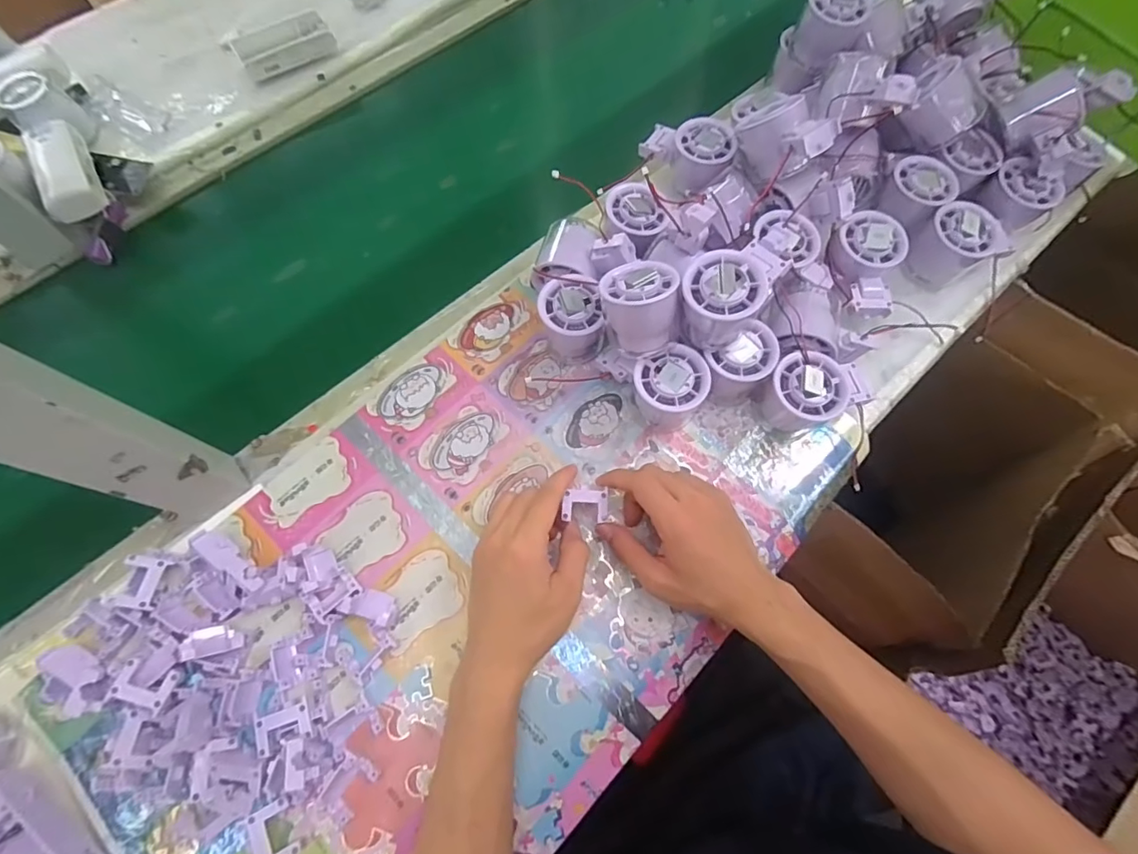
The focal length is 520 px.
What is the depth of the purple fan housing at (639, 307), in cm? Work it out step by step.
Endpoints: (639, 260), (639, 355)
True size ≈ 7.4 cm
Apparent size = 355 - 260 = 95 px
Distance = focal length × true size / apparent size = 520 × 7.4 / 95 = 40.5 cm
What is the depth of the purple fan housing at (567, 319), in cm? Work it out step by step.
Endpoints: (568, 281), (568, 360)
True size ≈ 6.8 cm
Apparent size = 360 - 281 = 79 px
Distance = focal length × true size / apparent size = 520 × 6.8 / 79 = 44.8 cm
